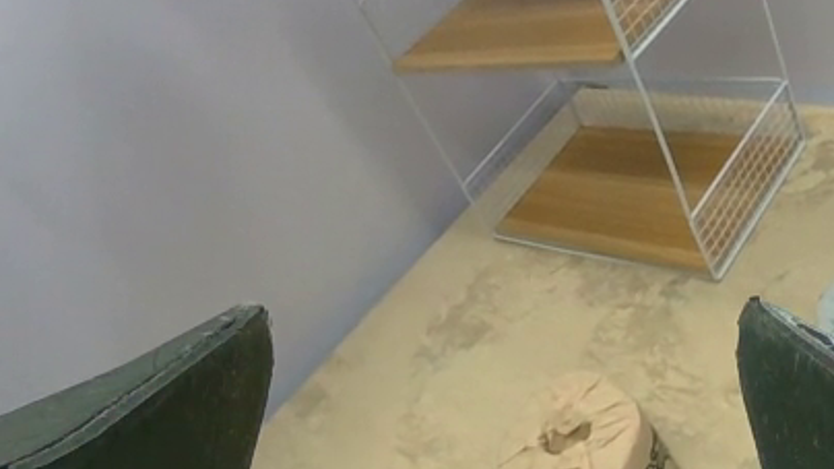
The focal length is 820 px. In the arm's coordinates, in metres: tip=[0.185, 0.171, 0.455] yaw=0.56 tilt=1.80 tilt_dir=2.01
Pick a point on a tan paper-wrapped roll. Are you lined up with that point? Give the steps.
Tan paper-wrapped roll: at (585, 465)
Going straight down, the gripper lands: below the picture
Offset right in the picture ≈ -0.099 m
Offset up in the picture ≈ 0.224 m
Picture right, in the arm's axes = (cos(yaw), sin(yaw)) = (cos(0.56), sin(0.56)) = (0.847, 0.531)
Picture up, in the arm's axes = (-sin(yaw), cos(yaw)) = (-0.531, 0.847)
Move = offset right × picture right + offset up × picture up = -0.099 × (0.847, 0.531) + 0.224 × (-0.531, 0.847) = (-0.203, 0.137) m
New position = tip + move = (0.185, 0.171) + (-0.203, 0.137) = (-0.018, 0.308) m
Distance to move = √((-0.203)² + 0.137²) = 0.245 m
Lined up (within 0.02 m)? 0.245 ≥ 0.02, so no
